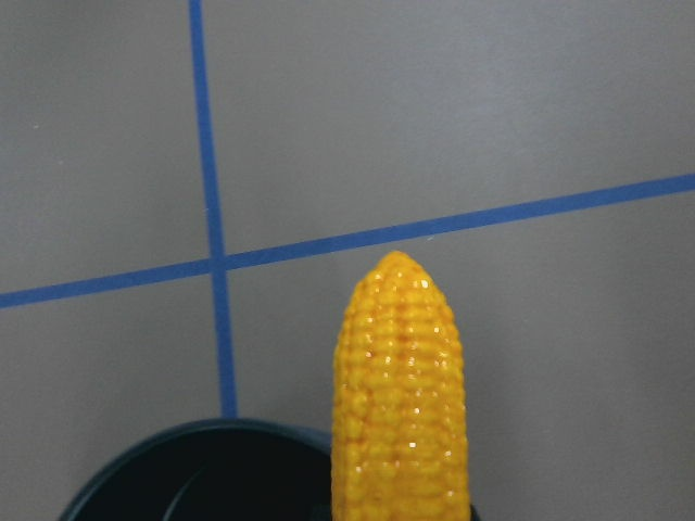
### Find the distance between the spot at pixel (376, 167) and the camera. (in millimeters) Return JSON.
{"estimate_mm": 328}

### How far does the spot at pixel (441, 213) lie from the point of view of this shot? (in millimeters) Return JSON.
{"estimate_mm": 314}

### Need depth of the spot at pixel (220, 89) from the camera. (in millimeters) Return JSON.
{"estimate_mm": 360}

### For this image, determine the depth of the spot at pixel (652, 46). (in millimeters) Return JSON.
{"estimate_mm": 324}

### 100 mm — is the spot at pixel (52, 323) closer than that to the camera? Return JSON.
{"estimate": false}

